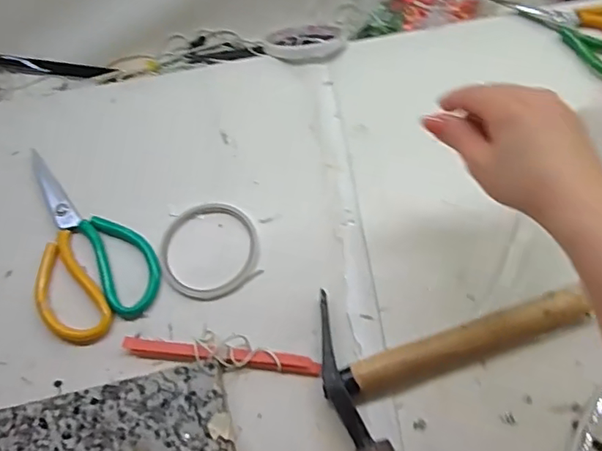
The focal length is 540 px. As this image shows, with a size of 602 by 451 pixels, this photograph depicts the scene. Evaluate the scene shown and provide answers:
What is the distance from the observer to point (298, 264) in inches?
18.80

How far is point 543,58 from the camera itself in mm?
551

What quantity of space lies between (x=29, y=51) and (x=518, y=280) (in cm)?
57.3

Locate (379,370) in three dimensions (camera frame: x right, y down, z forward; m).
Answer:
(0.062, 0.115, 0.425)

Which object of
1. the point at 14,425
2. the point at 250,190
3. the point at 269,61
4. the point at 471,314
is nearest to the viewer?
the point at 14,425

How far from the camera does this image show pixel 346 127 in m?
0.539

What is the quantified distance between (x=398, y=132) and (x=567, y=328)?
237 millimetres

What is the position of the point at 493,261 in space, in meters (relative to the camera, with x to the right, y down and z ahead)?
(0.171, 0.032, 0.477)

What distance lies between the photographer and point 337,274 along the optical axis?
472 millimetres

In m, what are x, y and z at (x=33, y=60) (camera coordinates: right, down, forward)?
(-0.306, -0.189, 0.614)

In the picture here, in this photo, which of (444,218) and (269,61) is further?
(269,61)

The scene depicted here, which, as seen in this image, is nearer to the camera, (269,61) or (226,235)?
(226,235)

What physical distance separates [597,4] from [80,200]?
0.581 metres

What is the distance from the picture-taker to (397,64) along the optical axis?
1.857 ft

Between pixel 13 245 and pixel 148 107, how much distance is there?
18.4cm

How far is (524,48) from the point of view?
1.823ft

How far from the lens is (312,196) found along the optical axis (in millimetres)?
503

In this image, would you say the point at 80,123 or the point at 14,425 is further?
the point at 80,123

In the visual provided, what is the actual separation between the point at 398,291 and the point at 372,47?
26.8 cm

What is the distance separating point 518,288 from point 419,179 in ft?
0.440

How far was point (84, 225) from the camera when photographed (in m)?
0.490

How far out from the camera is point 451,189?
51.0 centimetres

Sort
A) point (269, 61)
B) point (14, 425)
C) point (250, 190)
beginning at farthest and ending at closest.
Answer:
point (269, 61)
point (250, 190)
point (14, 425)
